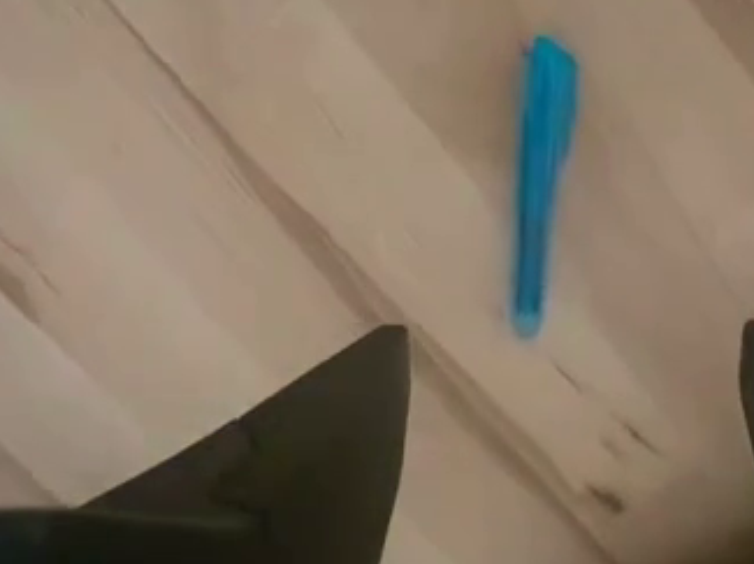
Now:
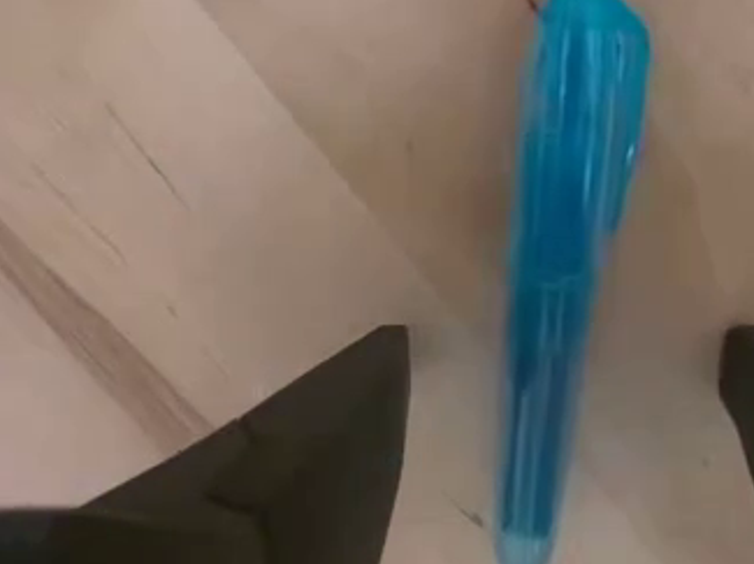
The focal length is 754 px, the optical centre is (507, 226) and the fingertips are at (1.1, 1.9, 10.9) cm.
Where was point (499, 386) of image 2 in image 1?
[511, 233]
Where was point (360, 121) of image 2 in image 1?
[444, 107]
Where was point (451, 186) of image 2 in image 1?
[486, 137]
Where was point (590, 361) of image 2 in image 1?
[558, 225]
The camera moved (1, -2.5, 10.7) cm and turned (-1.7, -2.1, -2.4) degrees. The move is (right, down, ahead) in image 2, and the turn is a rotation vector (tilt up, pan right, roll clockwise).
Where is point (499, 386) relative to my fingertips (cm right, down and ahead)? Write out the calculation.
Same point in image 1: (511, 233)
Lens distortion: small
Corrected for the turn = (511, 233) rotated by (1.7, 2.1, 2.4) degrees = (539, 211)
Disparity in y = 211 - 386 = -175 px
Pixels from centre = 211 - 226 = -15 px
Depth = (focal length × move down - pixels from centre × move ahead) / disparity = (754 × (-2.5) - (-15) × 10.7) / (-175) = (-1885 - (-160.5)) / (-175) = -1724.5 / (-175) = 9.9 cm
Right of the camera = (x - centre x) × depth / focal length = (499 - 507) × 9.9 / 754 = -0.1 cm
Down from the camera = (y - centre y) × depth / focal length = (386 - 226) × 9.9 / 754 = 2.1 cm
Offset = (right, down, depth) - fingertips = (-0.1, 2.1, 9.9) - (1.1, 1.9, 10.9) = (-1.2, 0.2, -1.0) cm
Would the fingertips close on that exact spot? yes
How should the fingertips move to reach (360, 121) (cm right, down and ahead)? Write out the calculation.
Same point in image 1: (444, 107)
Lens distortion: small
Corrected for the turn = (444, 107) rotated by (1.7, 2.1, 2.4) degrees = (477, 82)
Disparity in x = 477 - 360 = 117 px
Pixels from centre = 477 - 507 = -30 px
Depth = (focal length × move right - pixels from centre × move ahead) / disparity = (754 × 1 - (-30) × 10.7) / 117 = (754 - (-321)) / 117 = 1075 / 117 = 9.2 cm
Right of the camera = (x - centre x) × depth / focal length = (360 - 507) × 9.2 / 754 = -1.8 cm
Down from the camera = (y - centre y) × depth / focal length = (121 - 226) × 9.2 / 754 = -1.3 cm
Offset = (right, down, depth) - fingertips = (-1.8, -1.3, 9.2) - (1.1, 1.9, 10.9) = (-2.9, -3.2, -1.7) cm
Would the fingertips close on that exact spot? no
